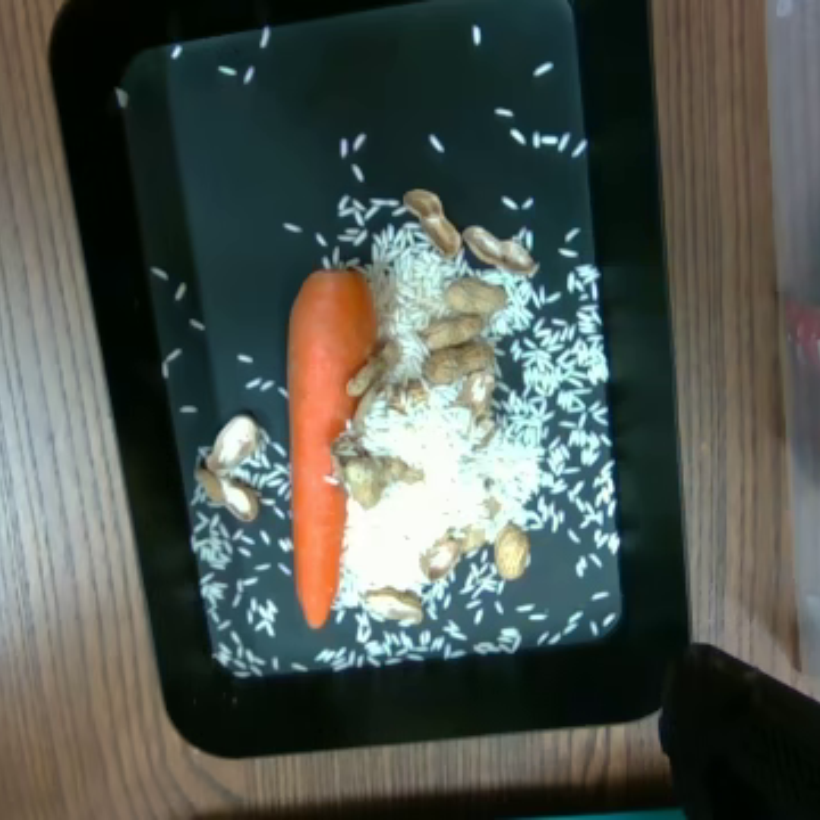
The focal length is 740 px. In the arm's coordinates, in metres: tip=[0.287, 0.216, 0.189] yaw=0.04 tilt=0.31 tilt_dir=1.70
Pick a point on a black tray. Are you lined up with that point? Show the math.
Black tray: at (217, 228)
Going straight down, the gripper lands at: (326, 439)
Error right in the image ≈ -0.043 m
Error up in the image ≈ 0.075 m
Image right, in the arm's axes = (cos(yaw), sin(yaw)) = (cos(0.04), sin(0.04)) = (0.999, 0.040)
Image up, in the arm's axes = (-sin(yaw), cos(yaw)) = (-0.040, 0.999)
Move = error right × image right + error up × image up = -0.043 × (0.999, 0.040) + 0.075 × (-0.040, 0.999) = (-0.046, 0.073) m
Target = tip + move = (0.287, 0.216) + (-0.046, 0.073) = (0.241, 0.289) m
Distance to move = √((-0.046)² + 0.073²) = 0.086 m
Lined up (within 0.02 m)? 0.086 ≥ 0.02, so no
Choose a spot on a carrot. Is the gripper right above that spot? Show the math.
Carrot: at (326, 433)
Going straight down, the gripper lands at: (326, 439)
Error right in the image ≈ 0.000 m
Error up in the image ≈ 0.002 m
Image right, in the arm's axes = (cos(yaw), sin(yaw)) = (cos(0.04), sin(0.04)) = (0.999, 0.040)
Image up, in the arm's axes = (-sin(yaw), cos(yaw)) = (-0.040, 0.999)
Move = error right × image right + error up × image up = 0.000 × (0.999, 0.040) + 0.002 × (-0.040, 0.999) = (0.000, 0.002) m
Target = tip + move = (0.287, 0.216) + (0.000, 0.002) = (0.287, 0.218) m
Distance to move = √(0.000² + 0.002²) = 0.002 m
Lined up (within 0.02 m)? 0.002 < 0.02, so yes
